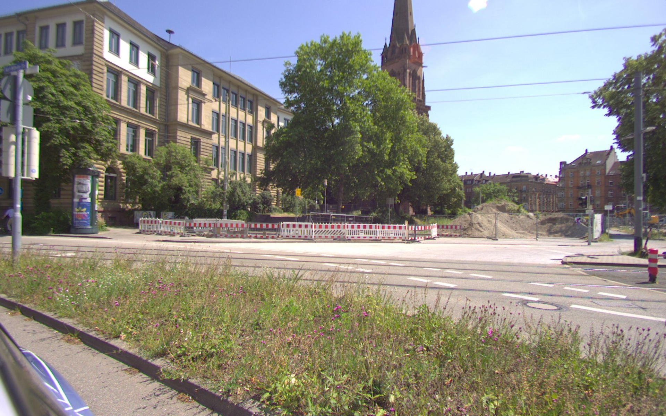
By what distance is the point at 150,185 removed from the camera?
3326 cm

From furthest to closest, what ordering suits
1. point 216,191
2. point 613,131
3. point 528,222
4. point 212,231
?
point 613,131
point 528,222
point 216,191
point 212,231

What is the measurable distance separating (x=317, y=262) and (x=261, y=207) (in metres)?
39.6

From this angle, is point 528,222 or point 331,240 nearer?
point 331,240

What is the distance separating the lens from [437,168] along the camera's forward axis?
4568cm

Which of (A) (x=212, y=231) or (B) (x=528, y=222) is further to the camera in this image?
(B) (x=528, y=222)

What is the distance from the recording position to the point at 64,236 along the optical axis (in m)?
22.8

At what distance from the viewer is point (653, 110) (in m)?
33.2

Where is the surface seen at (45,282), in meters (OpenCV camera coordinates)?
(-4.79, 1.25, 5.88)

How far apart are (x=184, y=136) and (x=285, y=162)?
47.8ft

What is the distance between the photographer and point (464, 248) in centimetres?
1811

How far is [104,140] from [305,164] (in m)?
16.6

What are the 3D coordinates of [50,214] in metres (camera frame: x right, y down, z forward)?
(-18.63, 0.52, 23.22)

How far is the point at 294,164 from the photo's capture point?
3367cm

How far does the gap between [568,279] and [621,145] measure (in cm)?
4309

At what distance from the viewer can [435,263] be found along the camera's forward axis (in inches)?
444

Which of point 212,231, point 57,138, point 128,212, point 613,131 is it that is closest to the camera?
point 57,138

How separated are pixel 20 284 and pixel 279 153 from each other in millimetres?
30256

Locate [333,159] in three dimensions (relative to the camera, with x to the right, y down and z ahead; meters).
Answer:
(0.66, -5.34, 40.27)

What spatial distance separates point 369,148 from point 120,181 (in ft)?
79.7

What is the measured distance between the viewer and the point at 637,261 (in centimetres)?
1158

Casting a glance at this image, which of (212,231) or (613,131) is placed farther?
(613,131)

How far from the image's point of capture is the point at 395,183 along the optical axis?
39.9m
